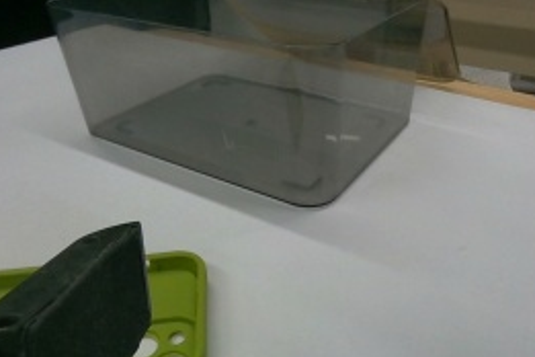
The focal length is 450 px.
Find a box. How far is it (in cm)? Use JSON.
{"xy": [242, 72], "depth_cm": 24.1}
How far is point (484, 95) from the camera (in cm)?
47.7
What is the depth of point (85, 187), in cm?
29.3
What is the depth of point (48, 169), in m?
0.31
